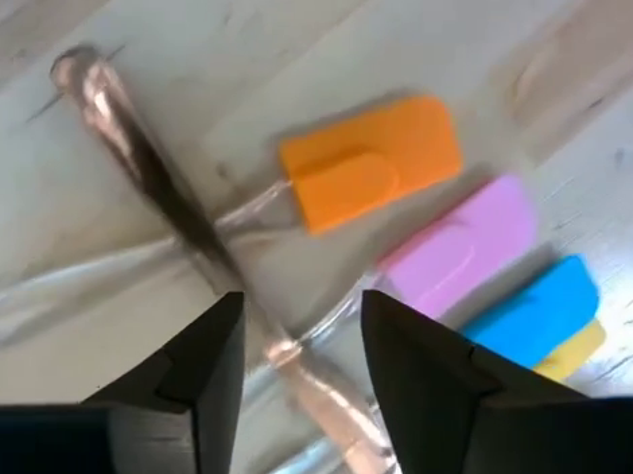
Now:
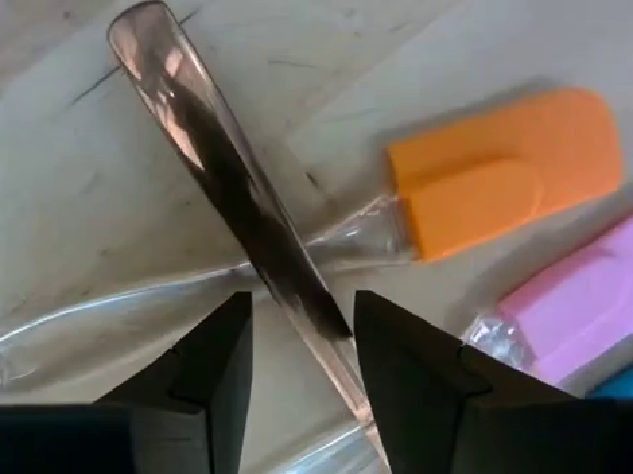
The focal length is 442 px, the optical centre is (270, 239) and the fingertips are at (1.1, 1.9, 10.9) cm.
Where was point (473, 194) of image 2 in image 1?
[345, 180]
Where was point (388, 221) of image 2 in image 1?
[283, 203]
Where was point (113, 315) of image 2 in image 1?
[72, 284]
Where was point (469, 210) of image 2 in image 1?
[343, 193]
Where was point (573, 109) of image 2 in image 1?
[420, 113]
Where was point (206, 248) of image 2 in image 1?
[139, 228]
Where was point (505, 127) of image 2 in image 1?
[369, 128]
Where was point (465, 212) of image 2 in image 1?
[340, 194]
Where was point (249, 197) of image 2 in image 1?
[170, 187]
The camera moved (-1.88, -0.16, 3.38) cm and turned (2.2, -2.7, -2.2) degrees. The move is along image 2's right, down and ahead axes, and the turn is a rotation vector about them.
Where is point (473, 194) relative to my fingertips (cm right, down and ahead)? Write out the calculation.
In image 1: (345, 180)
Lens distortion: small
Corrected for the turn = (345, 180) rotated by (-2.2, 2.7, 2.2) degrees = (368, 200)
Disparity in x = 368 - 473 = -105 px
Pixels from centre = 368 - 270 = 98 px
Depth = (focal length * move right - pixels from centre * move ahead) / disparity = (442 * (-1.88) - 98 * 3.38) / (-105) = (-830.96 - 331.24) / (-105) = -1162.2 / (-105) = 11.1 cm
Right of the camera = (x - centre x) * depth / focal length = (473 - 270) * 11.1 / 442 = 5.1 cm
Down from the camera = (y - centre y) * depth / focal length = (194 - 239) * 11.1 / 442 = -1.1 cm
From the fingertips = (right, down, depth) - fingertips = (5.1, -1.1, 11.1) - (1.1, 1.9, 10.9) = (4.0, -3.0, 0.2) cm
Would the fingertips close on that exact spot? no
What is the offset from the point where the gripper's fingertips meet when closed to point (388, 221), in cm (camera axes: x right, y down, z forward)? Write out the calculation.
In image 1: (283, 203)
Lens distortion: small
Corrected for the turn = (283, 203) rotated by (-2.2, 2.7, 2.2) degrees = (305, 221)
Disparity in x = 305 - 388 = -83 px
Pixels from centre = 305 - 270 = 35 px
Depth = (focal length * move right - pixels from centre * move ahead) / disparity = (442 * (-1.88) - 35 * 3.38) / (-83) = (-830.96 - 118.3) / (-83) = -949.26 / (-83) = 11.4 cm
Right of the camera = (x - centre x) * depth / focal length = (388 - 270) * 11.4 / 442 = 3.0 cm
Down from the camera = (y - centre y) * depth / focal length = (221 - 239) * 11.4 / 442 = -0.5 cm
From the fingertips = (right, down, depth) - fingertips = (3.0, -0.5, 11.4) - (1.1, 1.9, 10.9) = (1.9, -2.4, 0.5) cm
Would the fingertips close on that exact spot? no
